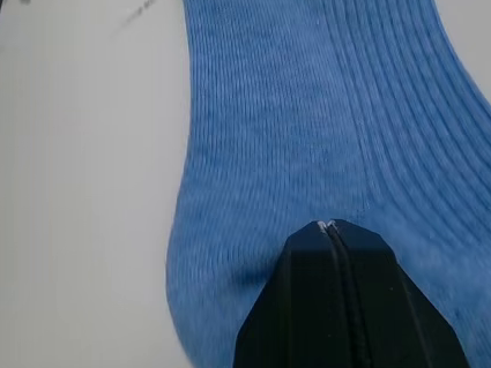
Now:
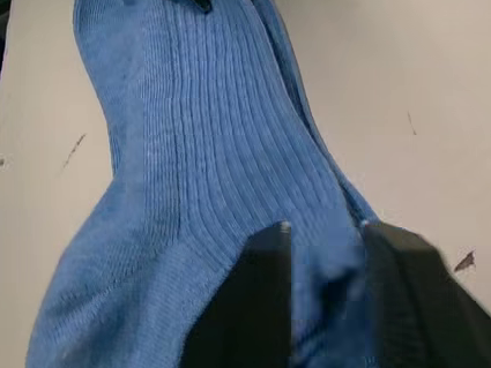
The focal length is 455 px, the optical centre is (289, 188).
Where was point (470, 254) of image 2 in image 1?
out of view
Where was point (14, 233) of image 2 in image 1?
[43, 89]
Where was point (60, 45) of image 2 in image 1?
out of view
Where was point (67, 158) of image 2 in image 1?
[128, 19]
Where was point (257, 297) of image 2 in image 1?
on the gripper
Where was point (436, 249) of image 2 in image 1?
on the gripper
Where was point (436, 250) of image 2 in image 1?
on the gripper
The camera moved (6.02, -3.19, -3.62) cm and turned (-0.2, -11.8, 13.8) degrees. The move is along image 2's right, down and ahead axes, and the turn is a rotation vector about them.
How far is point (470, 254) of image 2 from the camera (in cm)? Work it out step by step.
Match in image 1: out of view, so can't triangulate
Estimated depth ~ 13.0 cm
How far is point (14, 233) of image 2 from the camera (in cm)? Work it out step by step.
Match in image 1: (43, 89)
Lens distortion: small
With the camera's turn undone = (43, 89) rotated by (0.2, 11.8, -13.8) degrees = (138, 142)
Disparity in x = 138 - 14 = 124 px
Pixels from centre = 138 - 289 = -151 px
Depth = (focal length * move right - pixels from centre * move ahead) / disparity = (455 * 6.02 - (-151) * (-3.62)) / 124 = (2739.1 - 546.62) / 124 = 2192.48 / 124 = 17.7 cm
